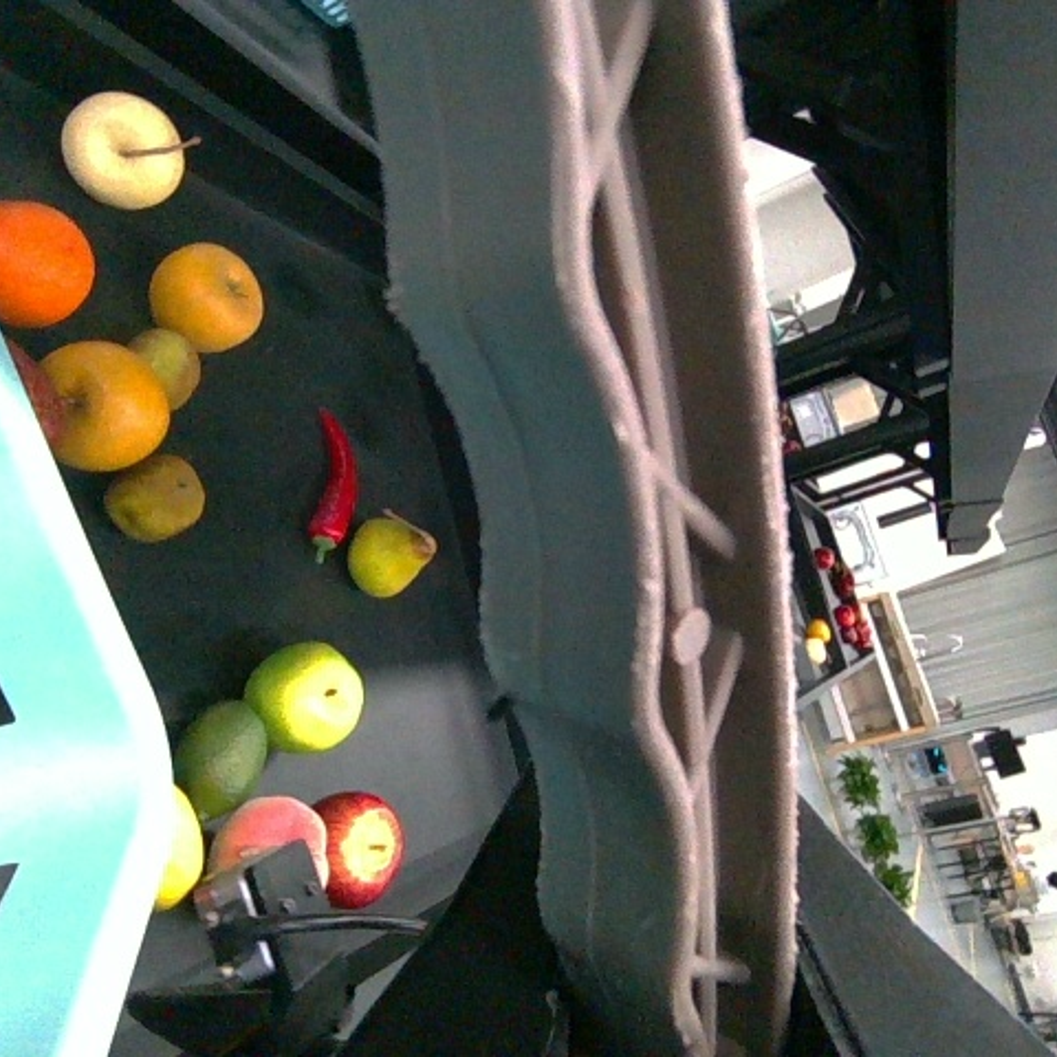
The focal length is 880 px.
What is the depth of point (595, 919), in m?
0.06
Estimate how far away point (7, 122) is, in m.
0.61
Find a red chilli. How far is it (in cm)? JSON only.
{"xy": [333, 483], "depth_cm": 79.9}
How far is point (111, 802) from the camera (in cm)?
21.4
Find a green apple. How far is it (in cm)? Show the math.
Position in the image: (304, 692)
Endpoints: (278, 649), (338, 745)
Size in the image = √((338 − 278)² + (745 − 649)²) = 113 px
Real size ≈ 8.1 cm
Depth = focal length × real size ÷ size in the image = 880 × 8.1 ÷ 113 = 63.1 cm
